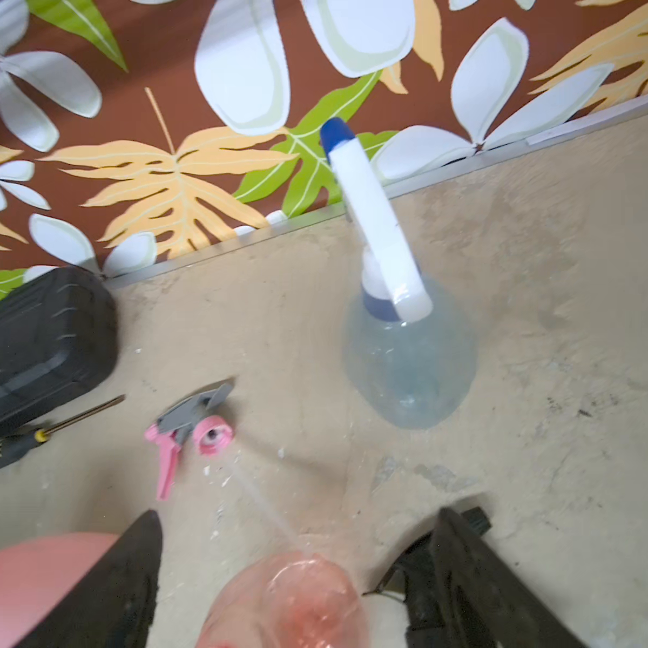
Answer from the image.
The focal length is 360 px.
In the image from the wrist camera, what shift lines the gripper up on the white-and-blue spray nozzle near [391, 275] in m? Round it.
0.04 right, 0.04 up
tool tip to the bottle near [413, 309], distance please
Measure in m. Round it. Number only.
0.09
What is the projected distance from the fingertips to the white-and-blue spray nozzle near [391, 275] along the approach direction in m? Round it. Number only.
0.08
